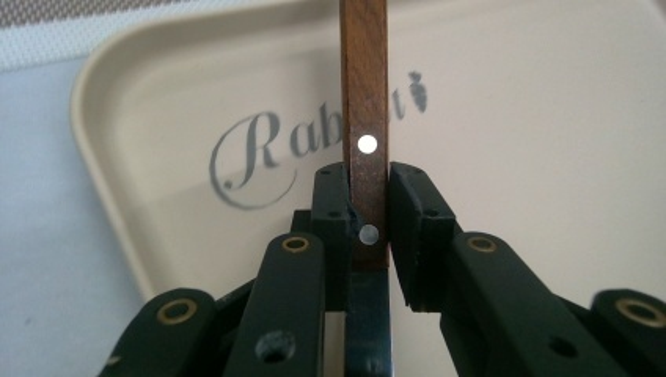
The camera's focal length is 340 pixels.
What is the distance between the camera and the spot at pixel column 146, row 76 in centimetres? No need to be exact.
The camera is 11 cm from the spot at pixel column 146, row 76.
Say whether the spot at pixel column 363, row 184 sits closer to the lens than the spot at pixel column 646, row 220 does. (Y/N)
Y
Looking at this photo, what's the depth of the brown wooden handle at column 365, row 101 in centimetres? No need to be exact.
I'd say 10 cm.
